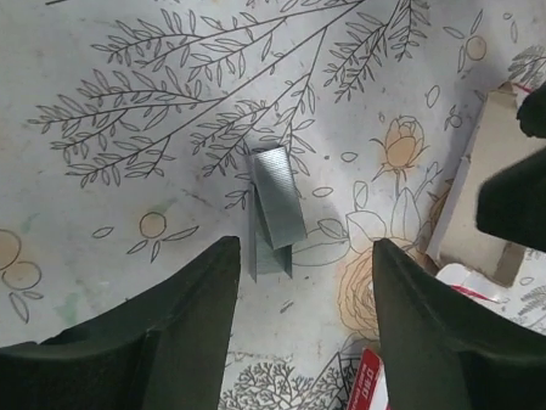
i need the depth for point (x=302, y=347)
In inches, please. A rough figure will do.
7 in.

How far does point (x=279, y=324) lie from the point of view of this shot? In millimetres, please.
170 mm.

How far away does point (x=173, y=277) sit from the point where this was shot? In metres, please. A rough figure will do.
0.11 m.

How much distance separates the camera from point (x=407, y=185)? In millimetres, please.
173 mm.

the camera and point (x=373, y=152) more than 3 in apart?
Yes.

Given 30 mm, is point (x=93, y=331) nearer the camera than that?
No.

